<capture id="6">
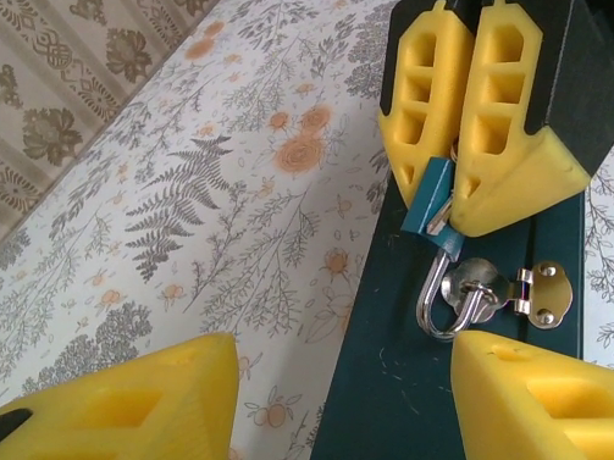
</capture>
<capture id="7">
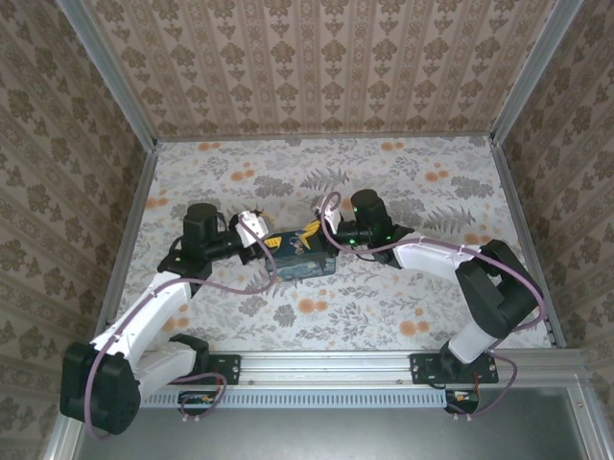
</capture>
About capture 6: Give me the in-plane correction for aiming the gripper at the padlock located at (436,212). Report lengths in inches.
Right by 1.1 inches; up by 0.2 inches.
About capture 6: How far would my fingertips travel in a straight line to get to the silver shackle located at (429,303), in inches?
Around 2.5 inches.
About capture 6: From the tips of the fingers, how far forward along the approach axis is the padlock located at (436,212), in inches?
Around 1.9 inches.
